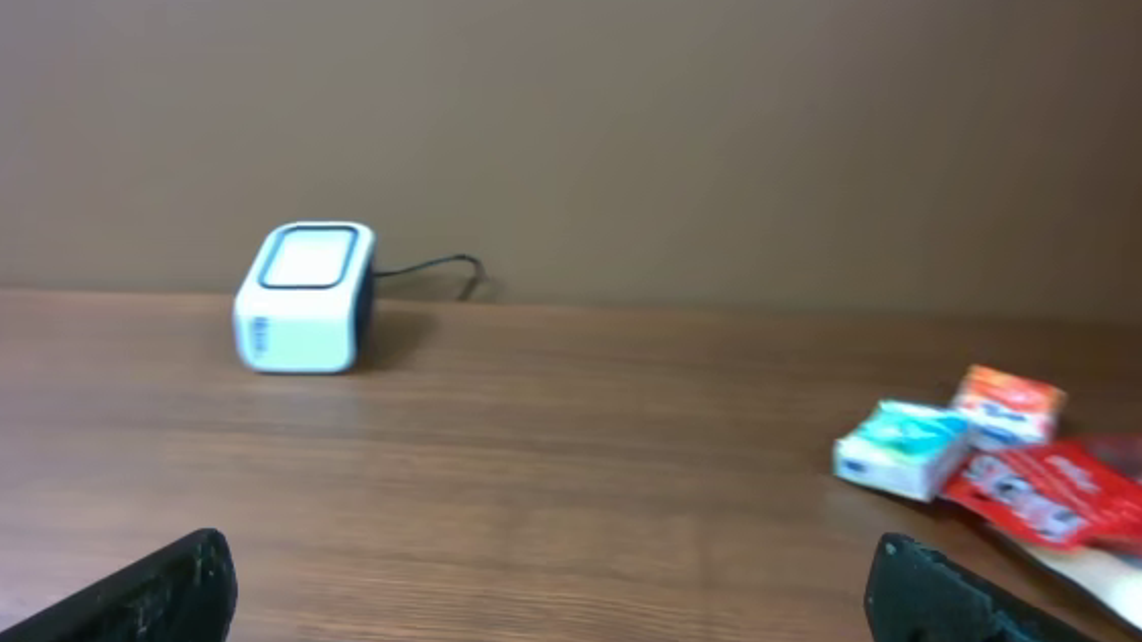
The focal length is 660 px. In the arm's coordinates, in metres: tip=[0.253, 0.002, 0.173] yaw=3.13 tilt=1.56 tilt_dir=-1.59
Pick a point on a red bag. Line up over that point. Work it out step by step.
Red bag: pixel (1059, 502)
Where the gripper would land: below the image
Offset right in the image ≈ 0.248 m
Offset up in the image ≈ 0.179 m
Image right, in the arm's axes = (cos(yaw), sin(yaw)) = (cos(3.13), sin(3.13)) = (-1.000, 0.012)
Image up, in the arm's axes = (-sin(yaw), cos(yaw)) = (-0.012, -1.000)
Move = offset right * image right + offset up * image up = 0.248 * (-1.000, 0.012) + 0.179 * (-0.012, -1.000) = (-0.250, -0.176) m
Target = tip + move = (0.253, 0.002) + (-0.250, -0.176) = (0.003, -0.174) m
Distance to move = sqrt((-0.250)^2 + (-0.176)^2) = 0.306 m
Lined up to begin with (within 0.02 m)? 0.306 >= 0.02, so no
